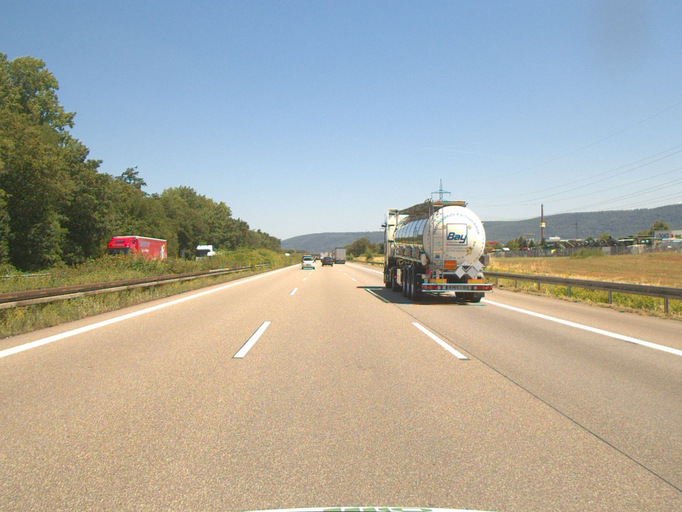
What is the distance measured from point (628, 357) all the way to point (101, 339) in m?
9.16

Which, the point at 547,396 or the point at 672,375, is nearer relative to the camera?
the point at 547,396

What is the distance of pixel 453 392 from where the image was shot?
7.98m

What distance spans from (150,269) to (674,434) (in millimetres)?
23994

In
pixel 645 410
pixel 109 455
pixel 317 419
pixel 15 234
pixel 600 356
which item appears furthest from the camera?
pixel 15 234

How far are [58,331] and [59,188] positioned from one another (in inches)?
2431

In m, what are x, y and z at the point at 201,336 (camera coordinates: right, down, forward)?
(-2.70, 1.48, 13.37)

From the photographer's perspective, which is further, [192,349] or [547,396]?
[192,349]

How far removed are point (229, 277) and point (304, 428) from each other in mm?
37812

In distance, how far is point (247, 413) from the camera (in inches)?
271

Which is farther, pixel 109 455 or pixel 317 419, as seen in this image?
pixel 317 419

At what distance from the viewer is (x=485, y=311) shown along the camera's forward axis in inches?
796

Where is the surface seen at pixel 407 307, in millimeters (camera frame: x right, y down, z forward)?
(2101, 1550, 21841)

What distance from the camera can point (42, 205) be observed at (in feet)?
233

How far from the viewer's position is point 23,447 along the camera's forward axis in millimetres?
5580

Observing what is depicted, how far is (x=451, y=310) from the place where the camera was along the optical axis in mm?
20700

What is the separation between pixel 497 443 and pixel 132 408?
3.66 metres

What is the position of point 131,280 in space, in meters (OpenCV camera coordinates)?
(-7.09, 0.78, 23.25)

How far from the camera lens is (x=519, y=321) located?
17.0 m

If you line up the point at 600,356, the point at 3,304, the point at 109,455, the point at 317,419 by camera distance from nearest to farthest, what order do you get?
the point at 109,455
the point at 317,419
the point at 600,356
the point at 3,304

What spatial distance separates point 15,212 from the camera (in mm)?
71199

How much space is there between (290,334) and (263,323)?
2215 millimetres

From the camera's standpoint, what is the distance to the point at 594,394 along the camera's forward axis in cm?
775
